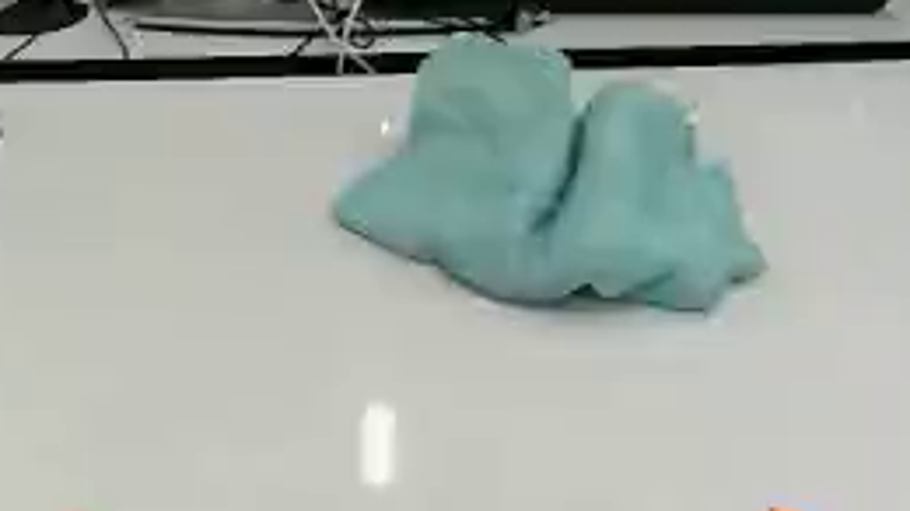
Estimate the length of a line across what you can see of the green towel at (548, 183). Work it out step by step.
Physical size ≈ 20.4 cm
Endpoints: (411, 128), (762, 269)
Apparent size = √((762 − 411)² + (269 − 128)²) = 378 px
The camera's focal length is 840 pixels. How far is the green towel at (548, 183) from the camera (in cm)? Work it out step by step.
Depth = focal length × physical size ÷ apparent size = 840 × 20.4 ÷ 378 = 45.3 cm
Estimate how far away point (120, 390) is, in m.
0.34
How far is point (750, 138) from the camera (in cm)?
53.8
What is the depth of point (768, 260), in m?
0.43
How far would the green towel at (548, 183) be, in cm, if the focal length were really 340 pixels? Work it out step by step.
Depth = focal length × physical size ÷ apparent size = 340 × 20.4 ÷ 378 = 18.3 cm
